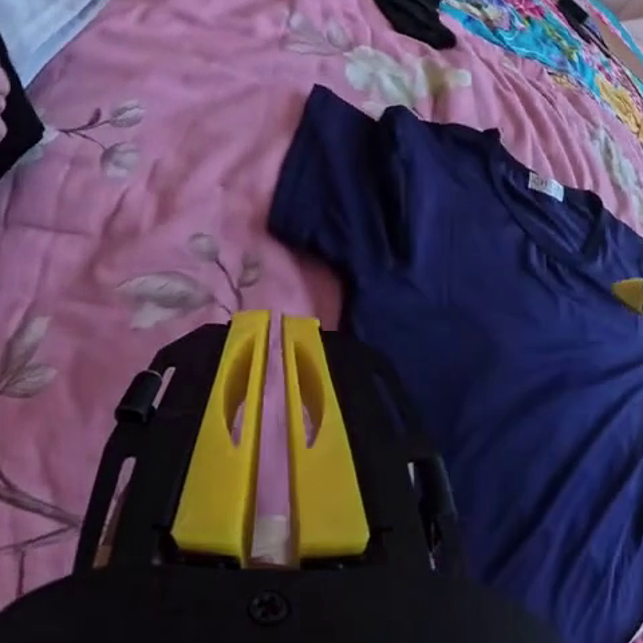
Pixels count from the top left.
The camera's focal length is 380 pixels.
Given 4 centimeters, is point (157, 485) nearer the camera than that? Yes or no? no
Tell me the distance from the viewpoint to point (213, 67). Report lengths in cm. 27.3 centimeters.
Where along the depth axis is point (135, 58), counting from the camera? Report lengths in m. Maybe 0.250 meters.
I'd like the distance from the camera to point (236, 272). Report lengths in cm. About 24.1 centimeters from the camera.
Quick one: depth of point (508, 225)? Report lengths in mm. Somewhere near 347 millimeters.
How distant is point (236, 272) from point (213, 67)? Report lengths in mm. That's roughly 193 millimeters.
